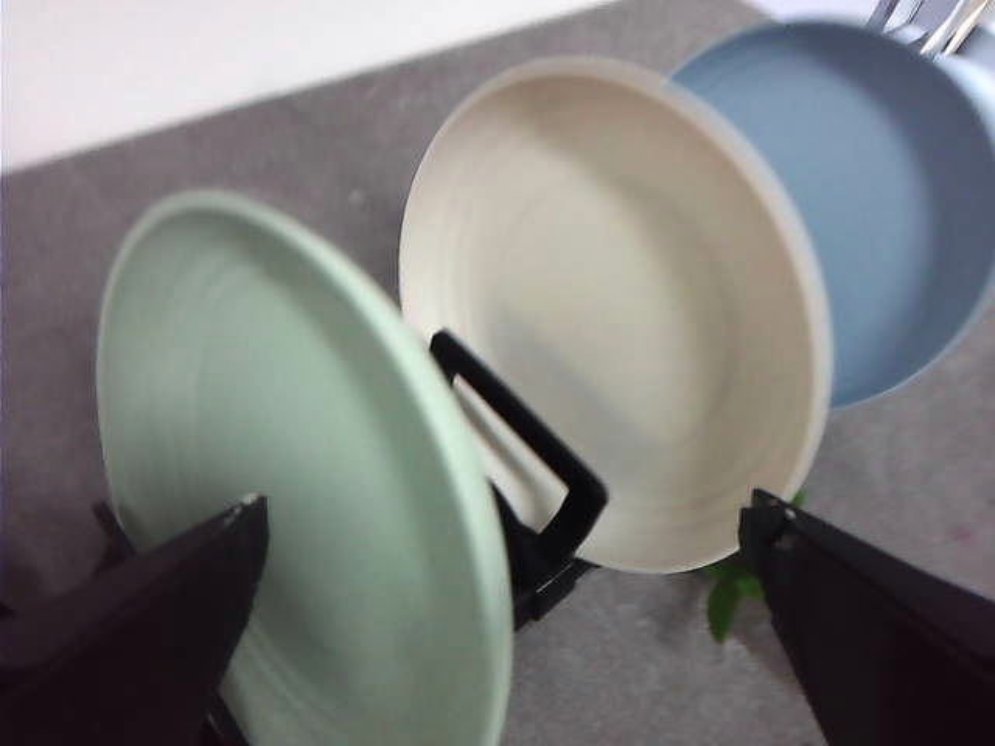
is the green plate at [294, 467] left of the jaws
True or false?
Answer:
true
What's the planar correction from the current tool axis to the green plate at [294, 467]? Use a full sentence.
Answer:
The alignment correction needed for the green plate at [294, 467] in gripper coordinates is 2.7 in left and 1.3 in down.
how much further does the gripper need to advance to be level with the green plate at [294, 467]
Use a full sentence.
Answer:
Only counting the approach direction, the green plate at [294, 467] is forward of the fingertip plane by 3.3 in.
